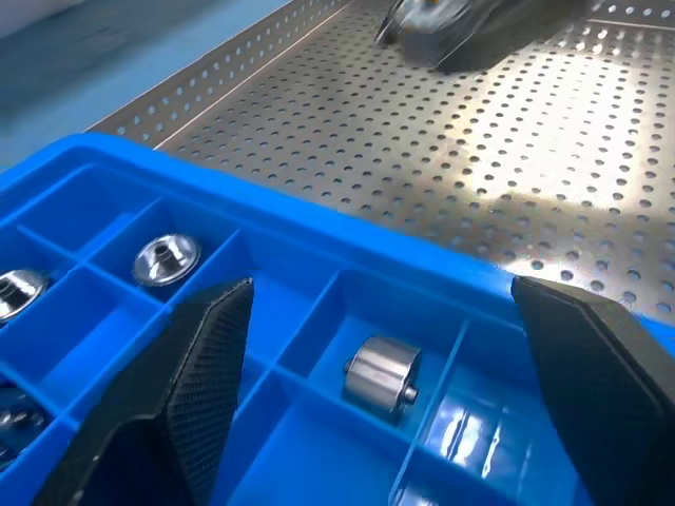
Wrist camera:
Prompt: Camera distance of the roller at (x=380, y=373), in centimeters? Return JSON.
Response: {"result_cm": 14.8}

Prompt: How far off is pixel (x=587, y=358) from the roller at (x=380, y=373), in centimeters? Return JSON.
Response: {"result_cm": 8.4}

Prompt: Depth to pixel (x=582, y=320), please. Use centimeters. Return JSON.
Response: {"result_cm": 7.5}

